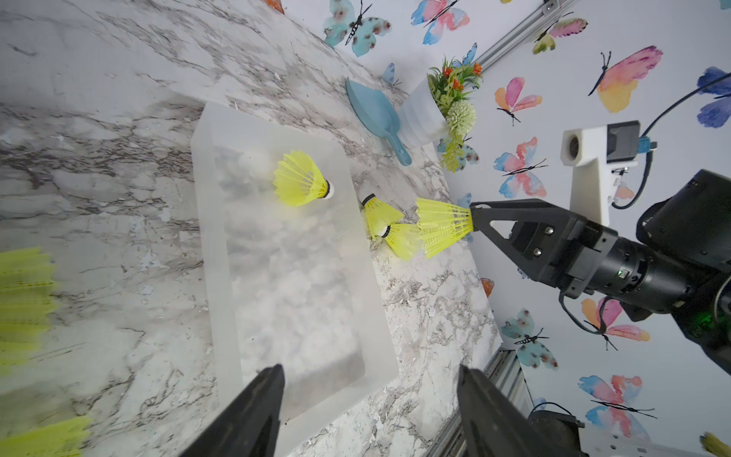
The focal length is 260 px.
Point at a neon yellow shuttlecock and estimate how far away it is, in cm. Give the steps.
Pixel: (300, 183)
Edges: (279, 197), (317, 168)
Apparent span = √((317 - 279)² + (197 - 168)²) = 48 px
Physical span ≈ 5.8 cm
Distance from the camera = focal length · physical span / apparent span = 260 · 5.8 / 48 = 31.4 cm
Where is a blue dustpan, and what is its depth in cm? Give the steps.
Pixel: (369, 96)
Edges: (352, 81), (410, 156)
Apparent span = √((410 - 352)² + (156 - 81)²) = 95 px
Physical span ≈ 19.1 cm
Distance from the camera = focal length · physical span / apparent span = 260 · 19.1 / 95 = 52.3 cm
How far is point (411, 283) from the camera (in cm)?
46.6
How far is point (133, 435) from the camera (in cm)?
17.6
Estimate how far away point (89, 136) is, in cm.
21.0
